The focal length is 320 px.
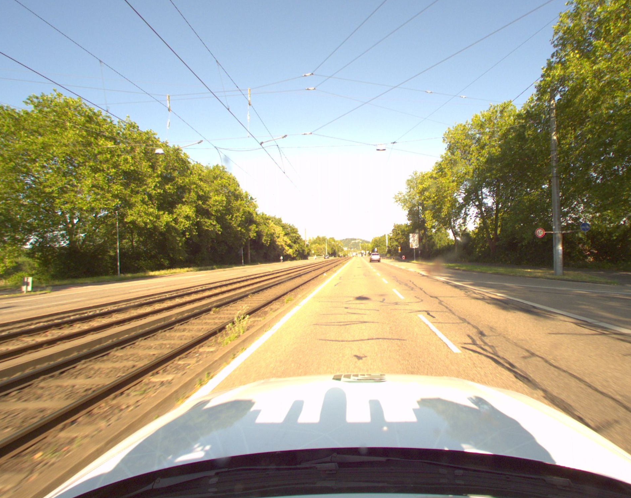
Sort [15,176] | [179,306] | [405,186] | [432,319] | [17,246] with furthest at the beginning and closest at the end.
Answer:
[405,186]
[17,246]
[15,176]
[179,306]
[432,319]

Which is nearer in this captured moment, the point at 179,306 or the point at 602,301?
the point at 602,301

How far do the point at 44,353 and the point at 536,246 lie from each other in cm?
3578

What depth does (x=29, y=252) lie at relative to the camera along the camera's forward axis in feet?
127

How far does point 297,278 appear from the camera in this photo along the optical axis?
23255 millimetres

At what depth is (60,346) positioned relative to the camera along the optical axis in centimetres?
705

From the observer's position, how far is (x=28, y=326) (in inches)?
353

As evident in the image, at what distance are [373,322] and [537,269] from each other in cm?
2336

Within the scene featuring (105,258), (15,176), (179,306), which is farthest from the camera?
(105,258)

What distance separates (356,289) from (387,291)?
1.55 m

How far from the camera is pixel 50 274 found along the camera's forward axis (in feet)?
118

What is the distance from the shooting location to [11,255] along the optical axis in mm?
36117

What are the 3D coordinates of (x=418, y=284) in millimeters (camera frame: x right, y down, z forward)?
(5132, 1743, 15423)

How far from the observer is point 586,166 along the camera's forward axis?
17.1m

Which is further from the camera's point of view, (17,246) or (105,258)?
(105,258)

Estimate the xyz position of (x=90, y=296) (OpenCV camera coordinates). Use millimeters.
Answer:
(-10721, 2299, 17193)

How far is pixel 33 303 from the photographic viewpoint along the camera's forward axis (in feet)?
50.5

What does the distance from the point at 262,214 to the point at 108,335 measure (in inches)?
2623

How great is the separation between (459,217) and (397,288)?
996 inches

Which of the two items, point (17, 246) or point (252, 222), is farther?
point (252, 222)

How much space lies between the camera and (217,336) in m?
6.77

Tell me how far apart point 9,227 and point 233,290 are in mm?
24297

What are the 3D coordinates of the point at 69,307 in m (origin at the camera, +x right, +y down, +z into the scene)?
(-8.49, 2.04, 12.51)
